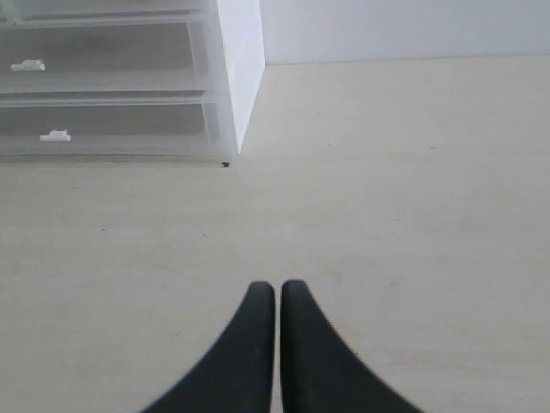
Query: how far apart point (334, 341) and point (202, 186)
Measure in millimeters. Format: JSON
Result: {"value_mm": 378}
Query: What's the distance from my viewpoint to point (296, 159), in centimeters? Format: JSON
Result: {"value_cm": 48.4}
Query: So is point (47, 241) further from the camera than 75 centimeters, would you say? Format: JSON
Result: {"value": false}
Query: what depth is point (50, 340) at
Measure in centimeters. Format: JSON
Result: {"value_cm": 32.6}
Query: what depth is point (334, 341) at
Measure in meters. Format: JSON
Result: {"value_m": 0.088}
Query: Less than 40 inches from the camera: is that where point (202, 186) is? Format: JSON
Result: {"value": true}
